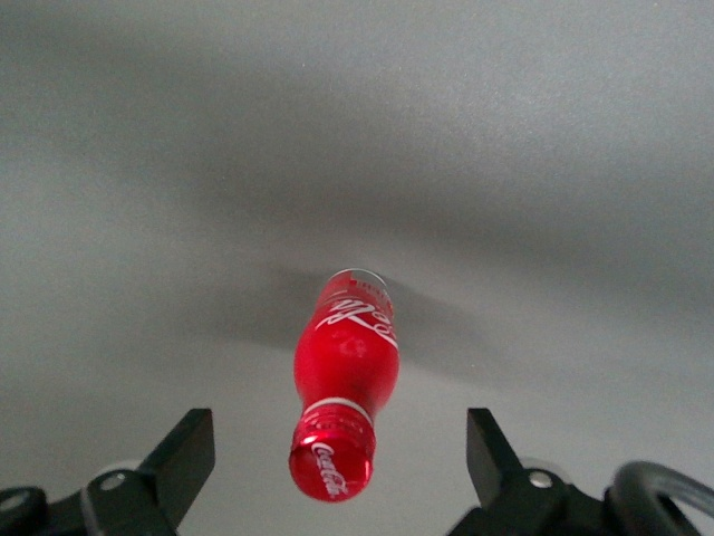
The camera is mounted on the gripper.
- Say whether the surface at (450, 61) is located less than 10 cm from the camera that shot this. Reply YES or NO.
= NO
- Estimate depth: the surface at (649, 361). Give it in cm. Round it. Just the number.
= 31
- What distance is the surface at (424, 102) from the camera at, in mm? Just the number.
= 278
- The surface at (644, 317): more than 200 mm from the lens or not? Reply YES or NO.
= YES
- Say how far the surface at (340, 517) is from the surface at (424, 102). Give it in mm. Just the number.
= 320
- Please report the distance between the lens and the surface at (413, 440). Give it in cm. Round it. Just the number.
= 33
